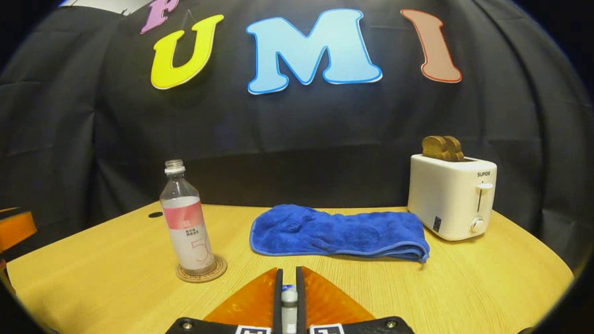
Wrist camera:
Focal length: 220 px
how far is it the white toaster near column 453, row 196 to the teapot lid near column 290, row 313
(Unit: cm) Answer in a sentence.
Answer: A straight line from the white toaster near column 453, row 196 to the teapot lid near column 290, row 313 would be 33.9 centimetres long.
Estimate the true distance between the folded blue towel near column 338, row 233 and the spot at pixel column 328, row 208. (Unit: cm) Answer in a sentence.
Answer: Going straight from the folded blue towel near column 338, row 233 to the spot at pixel column 328, row 208 covers 20.4 centimetres.
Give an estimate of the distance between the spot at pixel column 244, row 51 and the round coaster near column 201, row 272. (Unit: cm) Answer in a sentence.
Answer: The round coaster near column 201, row 272 lies at a distance from the spot at pixel column 244, row 51 of about 63.4 centimetres.
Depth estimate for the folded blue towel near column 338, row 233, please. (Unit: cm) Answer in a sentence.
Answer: The distance from the camera to the folded blue towel near column 338, row 233 is 35.3 centimetres.
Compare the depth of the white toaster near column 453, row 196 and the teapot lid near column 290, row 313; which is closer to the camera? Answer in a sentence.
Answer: Of the white toaster near column 453, row 196 and the teapot lid near column 290, row 313, the lower depth value goes to the teapot lid.
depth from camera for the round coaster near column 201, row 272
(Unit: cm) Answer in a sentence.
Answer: The photo places the round coaster near column 201, row 272 at a depth of 25.6 centimetres.
